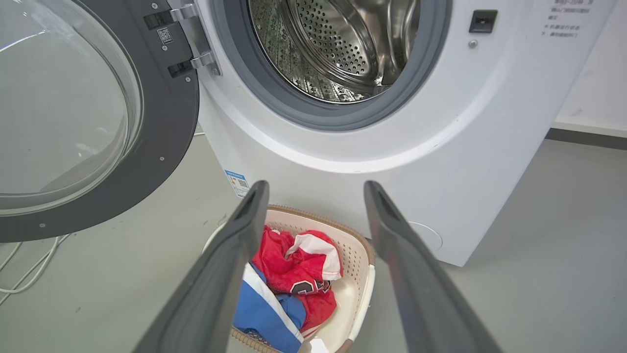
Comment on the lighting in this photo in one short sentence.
The scene is evenly and brightly lit.
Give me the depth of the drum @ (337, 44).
0.686 metres or so.
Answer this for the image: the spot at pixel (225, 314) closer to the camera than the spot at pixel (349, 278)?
yes
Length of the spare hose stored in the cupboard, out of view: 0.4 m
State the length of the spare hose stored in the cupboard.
0.4 m
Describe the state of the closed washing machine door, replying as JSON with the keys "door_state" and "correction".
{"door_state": "open", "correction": "The washing machine door is not closed; it is swung open to the left."}
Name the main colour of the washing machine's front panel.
White
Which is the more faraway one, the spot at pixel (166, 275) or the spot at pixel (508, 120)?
The spot at pixel (166, 275), by depth.
